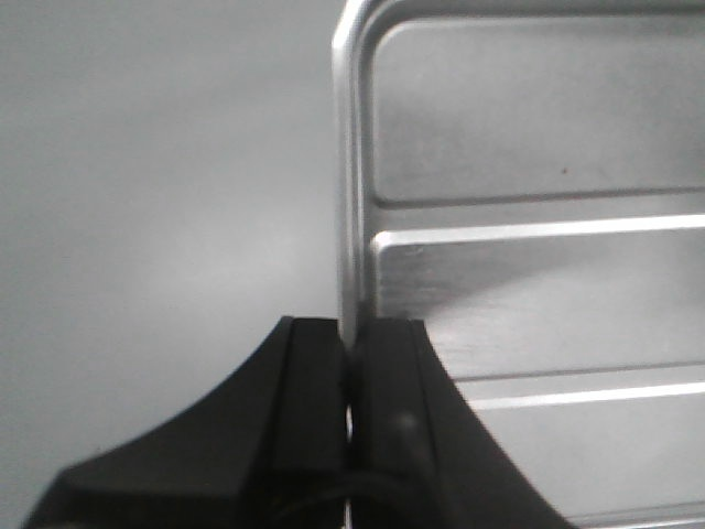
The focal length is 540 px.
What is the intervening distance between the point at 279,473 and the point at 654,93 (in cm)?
11.8

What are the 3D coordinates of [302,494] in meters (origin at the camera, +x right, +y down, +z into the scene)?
(-0.005, 0.034, 0.072)

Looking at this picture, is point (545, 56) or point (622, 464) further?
point (622, 464)

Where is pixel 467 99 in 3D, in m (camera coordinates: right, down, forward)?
(0.029, -0.032, 0.125)

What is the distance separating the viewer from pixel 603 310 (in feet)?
0.458

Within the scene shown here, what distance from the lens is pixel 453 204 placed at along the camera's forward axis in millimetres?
129

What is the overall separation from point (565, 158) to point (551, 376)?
0.058 meters

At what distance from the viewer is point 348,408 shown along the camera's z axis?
97mm

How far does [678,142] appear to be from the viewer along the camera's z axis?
130mm

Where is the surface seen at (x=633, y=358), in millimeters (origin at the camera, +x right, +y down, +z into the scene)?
(77, 31, 145)

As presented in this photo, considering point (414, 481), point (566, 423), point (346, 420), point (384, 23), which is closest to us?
point (414, 481)

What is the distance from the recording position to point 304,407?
3.36 inches

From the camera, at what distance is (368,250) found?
0.129m

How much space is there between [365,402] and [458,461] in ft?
0.059

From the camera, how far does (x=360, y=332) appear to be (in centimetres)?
11.0

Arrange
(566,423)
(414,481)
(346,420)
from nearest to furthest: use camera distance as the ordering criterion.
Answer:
(414,481) < (346,420) < (566,423)

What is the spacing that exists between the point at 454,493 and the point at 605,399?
0.103 meters

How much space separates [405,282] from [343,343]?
31 millimetres

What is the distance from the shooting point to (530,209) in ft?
0.433

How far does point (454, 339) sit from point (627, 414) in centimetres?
5.4

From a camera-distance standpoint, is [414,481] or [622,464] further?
[622,464]

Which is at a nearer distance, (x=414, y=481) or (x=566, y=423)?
(x=414, y=481)

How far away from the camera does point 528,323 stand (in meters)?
0.140
